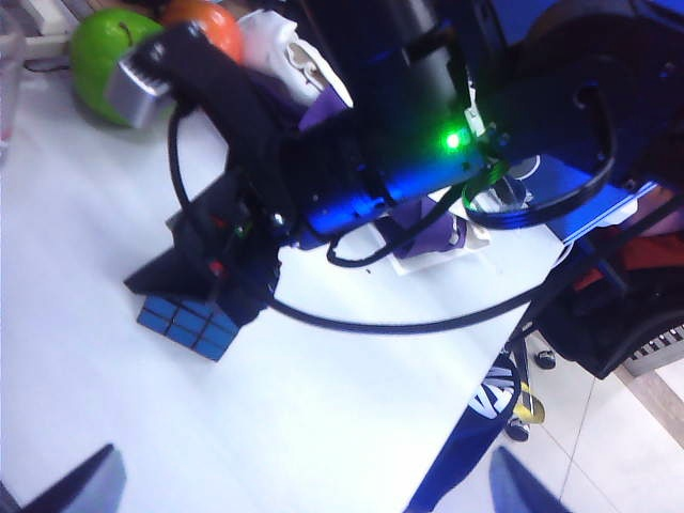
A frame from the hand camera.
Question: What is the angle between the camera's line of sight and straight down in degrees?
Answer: 48 deg

